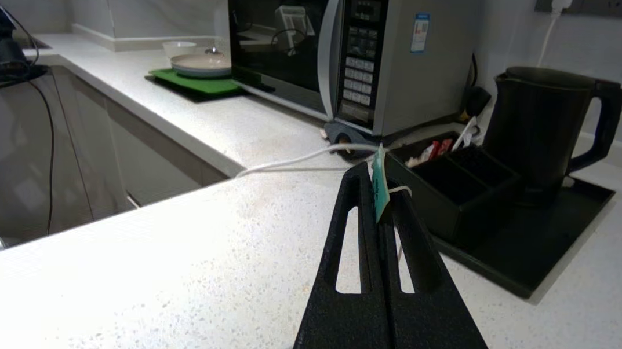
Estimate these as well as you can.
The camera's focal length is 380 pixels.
What is the position of the kettle expressed in the camera frame? Axes: x right, y forward, z up. Answer in inches. (10.5, 19.3, 5.3)
